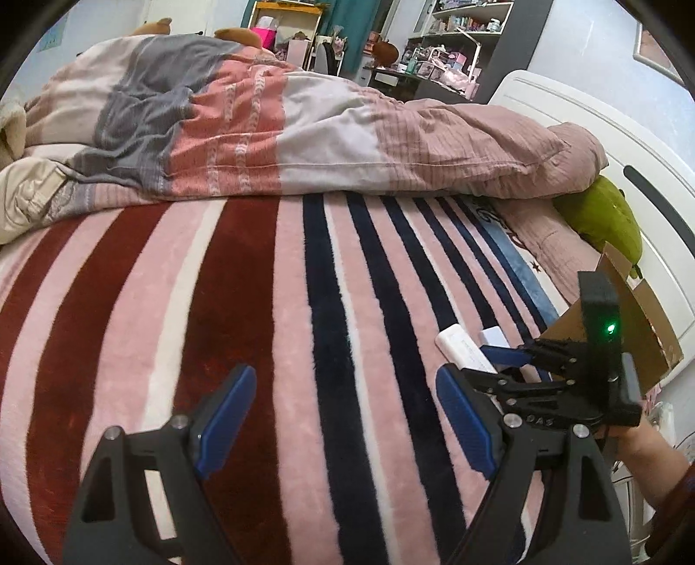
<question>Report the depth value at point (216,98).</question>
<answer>26.4 cm.</answer>
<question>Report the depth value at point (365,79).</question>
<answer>196.2 cm.</answer>
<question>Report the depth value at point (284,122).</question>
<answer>31.7 cm.</answer>
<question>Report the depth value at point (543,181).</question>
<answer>44.7 cm.</answer>
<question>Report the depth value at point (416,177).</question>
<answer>39.9 cm.</answer>
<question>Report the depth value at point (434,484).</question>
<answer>15.8 cm.</answer>
